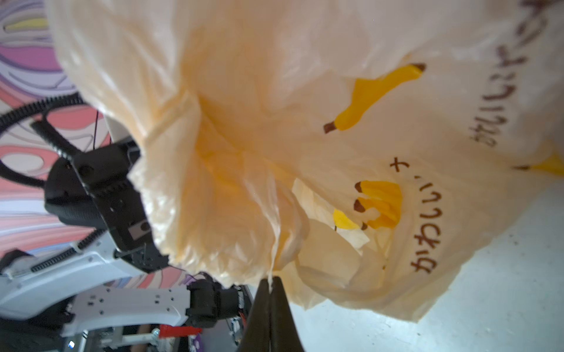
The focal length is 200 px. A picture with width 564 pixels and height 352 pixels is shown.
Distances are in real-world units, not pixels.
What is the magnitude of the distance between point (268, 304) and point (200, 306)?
0.45 metres

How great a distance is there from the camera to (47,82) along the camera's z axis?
511 millimetres

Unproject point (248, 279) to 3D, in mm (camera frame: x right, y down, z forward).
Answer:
(-11, 50, 100)

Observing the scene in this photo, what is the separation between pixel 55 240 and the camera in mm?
577

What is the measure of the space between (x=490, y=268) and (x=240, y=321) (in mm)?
506

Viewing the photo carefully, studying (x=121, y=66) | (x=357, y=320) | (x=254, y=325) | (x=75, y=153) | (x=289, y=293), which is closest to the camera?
(x=121, y=66)

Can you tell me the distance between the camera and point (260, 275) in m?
0.10

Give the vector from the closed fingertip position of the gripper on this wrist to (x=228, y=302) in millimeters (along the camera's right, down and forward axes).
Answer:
(-102, 240, 385)

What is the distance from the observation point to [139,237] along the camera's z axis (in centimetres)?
14.3

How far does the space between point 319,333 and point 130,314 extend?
0.33m

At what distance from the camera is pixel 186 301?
0.42 meters

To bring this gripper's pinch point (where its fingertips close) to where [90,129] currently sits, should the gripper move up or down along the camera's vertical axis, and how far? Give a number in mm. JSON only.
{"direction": "up", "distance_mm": 172}

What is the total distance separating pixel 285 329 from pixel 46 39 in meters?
0.81

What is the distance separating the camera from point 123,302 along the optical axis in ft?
1.17

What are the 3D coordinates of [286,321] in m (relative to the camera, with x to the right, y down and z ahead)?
(0.005, 0.046, 0.066)

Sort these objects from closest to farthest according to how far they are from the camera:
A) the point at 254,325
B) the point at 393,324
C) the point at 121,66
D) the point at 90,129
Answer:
the point at 121,66, the point at 254,325, the point at 393,324, the point at 90,129

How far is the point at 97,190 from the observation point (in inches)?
5.23

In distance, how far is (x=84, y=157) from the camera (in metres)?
0.13

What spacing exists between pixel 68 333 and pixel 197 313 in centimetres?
19.8

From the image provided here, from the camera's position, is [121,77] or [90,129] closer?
[121,77]

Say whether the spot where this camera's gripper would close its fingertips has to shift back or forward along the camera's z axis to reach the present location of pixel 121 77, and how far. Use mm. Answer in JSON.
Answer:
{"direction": "back", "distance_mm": 50}

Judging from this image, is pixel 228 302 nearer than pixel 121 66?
No

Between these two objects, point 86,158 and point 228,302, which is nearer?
point 86,158

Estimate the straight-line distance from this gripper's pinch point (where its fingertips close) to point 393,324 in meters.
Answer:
0.19

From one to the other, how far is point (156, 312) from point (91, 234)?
0.706 feet

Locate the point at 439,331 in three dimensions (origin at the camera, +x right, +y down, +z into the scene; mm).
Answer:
(148, 128, 172)

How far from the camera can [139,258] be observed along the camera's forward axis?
241mm
